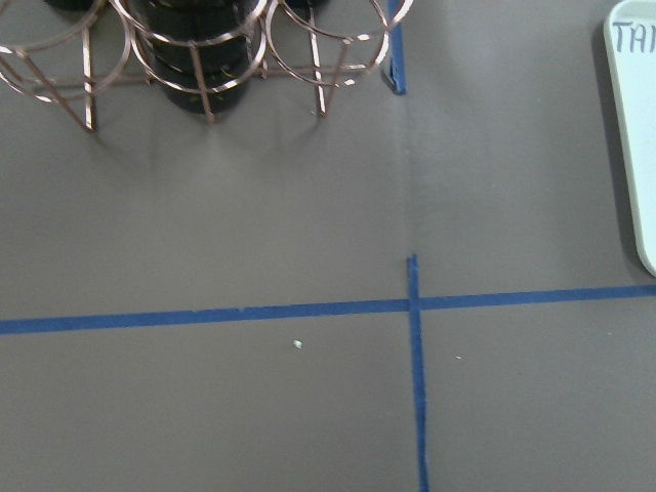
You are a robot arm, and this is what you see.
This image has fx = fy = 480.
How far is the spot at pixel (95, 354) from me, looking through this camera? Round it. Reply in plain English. Looks like 13 inches.
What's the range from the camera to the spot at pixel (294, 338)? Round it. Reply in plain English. Somewhere near 14 inches.
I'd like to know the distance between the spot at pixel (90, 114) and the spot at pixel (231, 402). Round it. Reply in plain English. ~9 inches
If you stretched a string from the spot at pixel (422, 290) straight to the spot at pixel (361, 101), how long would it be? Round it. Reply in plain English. Around 6 inches.
